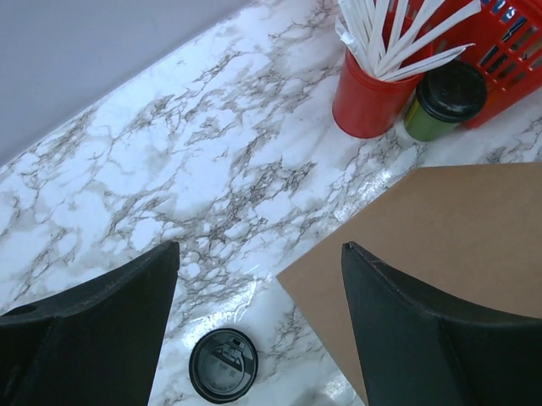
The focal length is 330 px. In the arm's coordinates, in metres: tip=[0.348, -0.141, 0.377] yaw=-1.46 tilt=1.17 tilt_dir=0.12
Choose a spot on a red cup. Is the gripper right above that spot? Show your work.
Red cup: at (367, 103)
Spot straight below the gripper: (278, 290)
Error right in the picture: about 0.128 m
Error up in the picture: about 0.242 m
Picture right, in the arm's axes = (cos(yaw), sin(yaw)) = (cos(-1.46), sin(-1.46)) = (0.111, -0.994)
Picture up, in the arm's axes = (-sin(yaw), cos(yaw)) = (0.994, 0.111)
Move = error right * picture right + error up * picture up = 0.128 * (0.111, -0.994) + 0.242 * (0.994, 0.111) = (0.255, -0.100) m
Target = tip + move = (0.348, -0.141) + (0.255, -0.100) = (0.603, -0.241) m
Distance to move = sqrt(0.255^2 + (-0.100)^2) = 0.274 m
Lined up (within 0.02 m)? 0.274 >= 0.02, so no
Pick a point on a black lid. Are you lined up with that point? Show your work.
Black lid: at (452, 90)
Spot straight below the gripper: (278, 290)
Error right in the picture: about 0.236 m
Error up in the picture: about 0.247 m
Picture right, in the arm's axes = (cos(yaw), sin(yaw)) = (cos(-1.46), sin(-1.46)) = (0.111, -0.994)
Picture up, in the arm's axes = (-sin(yaw), cos(yaw)) = (0.994, 0.111)
Move = error right * picture right + error up * picture up = 0.236 * (0.111, -0.994) + 0.247 * (0.994, 0.111) = (0.272, -0.207) m
Target = tip + move = (0.348, -0.141) + (0.272, -0.207) = (0.620, -0.348) m
Distance to move = sqrt(0.272^2 + (-0.207)^2) = 0.342 m
Lined up (within 0.02 m)? 0.342 >= 0.02, so no
